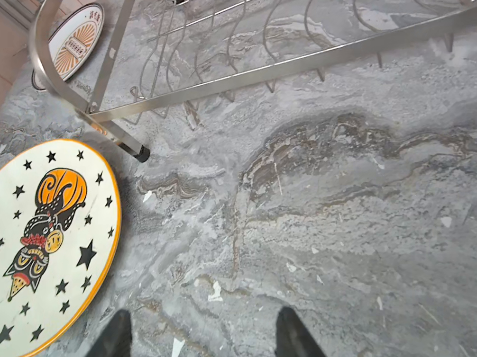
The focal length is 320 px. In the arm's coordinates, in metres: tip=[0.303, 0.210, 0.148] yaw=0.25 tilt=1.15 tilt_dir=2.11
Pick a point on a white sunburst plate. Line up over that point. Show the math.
White sunburst plate: at (32, 243)
Where the gripper would land: (320, 348)
Gap right in the image: about -0.285 m
Gap up in the image: about 0.105 m
Image right, in the arm's axes = (cos(yaw), sin(yaw)) = (cos(0.25), sin(0.25)) = (0.969, 0.247)
Image up, in the arm's axes = (-sin(yaw), cos(yaw)) = (-0.247, 0.969)
Move = gap right * image right + gap up * image up = -0.285 * (0.969, 0.247) + 0.105 * (-0.247, 0.969) = (-0.302, 0.031) m
Goal = tip + move = (0.303, 0.210) + (-0.302, 0.031) = (0.001, 0.241) m
Length of the move = sqrt((-0.302)^2 + 0.031^2) = 0.304 m
Already lined up (within 0.02 m)? 0.304 >= 0.02, so no
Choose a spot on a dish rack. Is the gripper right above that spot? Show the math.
Dish rack: at (232, 3)
Where the gripper would land: (320, 348)
Gap right in the image: about -0.030 m
Gap up in the image: about 0.341 m
Image right, in the arm's axes = (cos(yaw), sin(yaw)) = (cos(0.25), sin(0.25)) = (0.969, 0.247)
Image up, in the arm's axes = (-sin(yaw), cos(yaw)) = (-0.247, 0.969)
Move = gap right * image right + gap up * image up = -0.030 * (0.969, 0.247) + 0.341 * (-0.247, 0.969) = (-0.113, 0.323) m
Goal = tip + move = (0.303, 0.210) + (-0.113, 0.323) = (0.190, 0.533) m
Length of the move = sqrt((-0.113)^2 + 0.323^2) = 0.342 m
Lined up (within 0.02 m)? 0.342 >= 0.02, so no
